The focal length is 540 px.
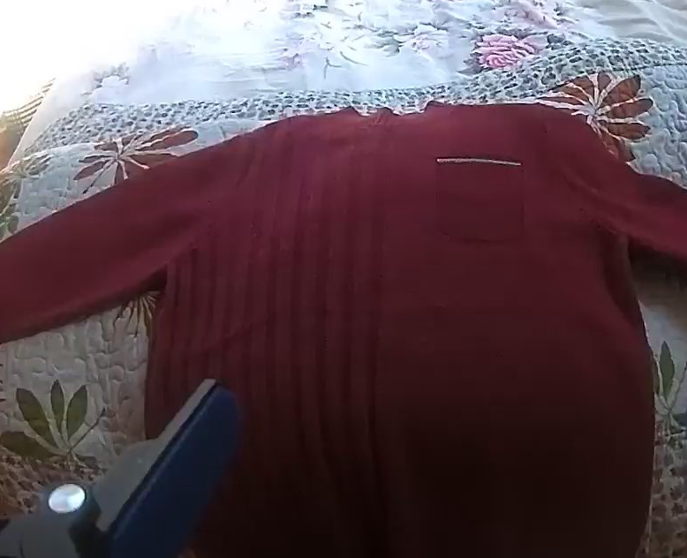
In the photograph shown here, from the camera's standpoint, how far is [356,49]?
3.599 ft

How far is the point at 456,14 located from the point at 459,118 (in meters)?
0.68

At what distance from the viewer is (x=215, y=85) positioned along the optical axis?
1148 mm

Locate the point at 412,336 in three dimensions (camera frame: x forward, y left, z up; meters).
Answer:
(0.446, -0.057, -0.048)

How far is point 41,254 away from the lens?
58.4 cm

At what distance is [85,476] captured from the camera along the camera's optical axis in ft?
1.66

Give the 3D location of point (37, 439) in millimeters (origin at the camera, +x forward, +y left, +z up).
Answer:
(509, 344, -176)

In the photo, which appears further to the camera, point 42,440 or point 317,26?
point 317,26

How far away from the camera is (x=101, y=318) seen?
55.4 centimetres

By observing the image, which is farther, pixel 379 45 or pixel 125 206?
pixel 379 45

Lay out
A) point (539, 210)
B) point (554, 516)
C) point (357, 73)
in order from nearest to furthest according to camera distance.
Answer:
point (554, 516) < point (539, 210) < point (357, 73)

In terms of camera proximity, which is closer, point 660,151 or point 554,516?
point 554,516

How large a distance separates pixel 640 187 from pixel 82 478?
705 millimetres

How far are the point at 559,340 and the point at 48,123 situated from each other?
4.318ft

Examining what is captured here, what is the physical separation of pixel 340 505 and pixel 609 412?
0.804 feet

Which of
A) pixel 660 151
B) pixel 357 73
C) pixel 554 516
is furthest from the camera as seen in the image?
pixel 357 73

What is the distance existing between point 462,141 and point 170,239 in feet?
1.10

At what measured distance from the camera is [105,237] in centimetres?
59.2

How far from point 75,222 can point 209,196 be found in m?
0.18

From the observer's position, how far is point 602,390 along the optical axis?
1.358ft

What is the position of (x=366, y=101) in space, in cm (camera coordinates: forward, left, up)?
(77.4, -2.9, 26.2)

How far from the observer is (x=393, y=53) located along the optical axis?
3.525ft

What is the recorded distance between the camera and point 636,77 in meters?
0.61
